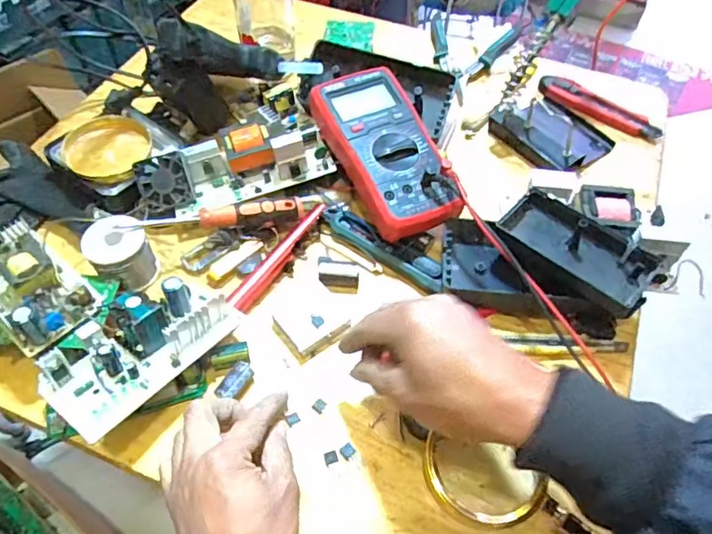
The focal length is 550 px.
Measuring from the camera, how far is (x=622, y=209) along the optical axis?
0.510m

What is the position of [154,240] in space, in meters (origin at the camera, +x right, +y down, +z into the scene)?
(-0.200, -0.026, 0.542)

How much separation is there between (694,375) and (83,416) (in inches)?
42.61

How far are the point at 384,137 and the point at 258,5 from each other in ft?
0.883

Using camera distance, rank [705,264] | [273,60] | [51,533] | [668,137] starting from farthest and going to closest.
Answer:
[668,137] → [705,264] → [51,533] → [273,60]

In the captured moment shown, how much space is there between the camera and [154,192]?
0.529 metres

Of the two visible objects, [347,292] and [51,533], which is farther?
[51,533]

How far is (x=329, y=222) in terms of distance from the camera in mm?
546

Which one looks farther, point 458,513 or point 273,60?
point 273,60

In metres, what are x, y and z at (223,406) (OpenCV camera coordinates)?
(-0.100, 0.106, 0.413)

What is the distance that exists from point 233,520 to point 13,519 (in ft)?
2.106

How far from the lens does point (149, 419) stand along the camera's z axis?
0.436m

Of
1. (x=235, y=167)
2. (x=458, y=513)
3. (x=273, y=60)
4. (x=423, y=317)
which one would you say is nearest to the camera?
(x=423, y=317)

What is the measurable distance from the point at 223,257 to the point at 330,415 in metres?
0.181

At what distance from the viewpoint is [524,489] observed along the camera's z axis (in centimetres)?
39.5

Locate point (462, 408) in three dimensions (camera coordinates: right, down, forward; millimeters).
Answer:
(62, 83, 320)

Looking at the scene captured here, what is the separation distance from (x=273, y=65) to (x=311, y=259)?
0.772 feet

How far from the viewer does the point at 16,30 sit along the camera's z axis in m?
1.083

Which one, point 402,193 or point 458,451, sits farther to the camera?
point 402,193

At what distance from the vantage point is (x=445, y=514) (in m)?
0.399

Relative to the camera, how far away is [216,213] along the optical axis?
50.6cm

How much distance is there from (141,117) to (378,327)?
390 millimetres

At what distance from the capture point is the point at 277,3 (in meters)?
0.649
